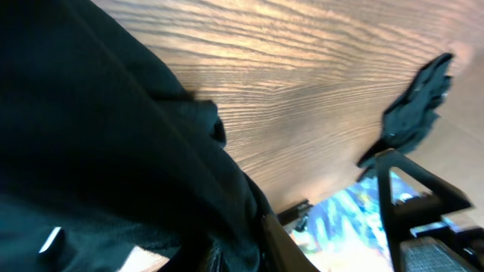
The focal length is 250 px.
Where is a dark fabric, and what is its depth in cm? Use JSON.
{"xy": [411, 116], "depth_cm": 49.9}
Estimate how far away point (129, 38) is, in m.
0.13
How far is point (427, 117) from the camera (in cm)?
53.6
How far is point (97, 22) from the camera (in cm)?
12.0
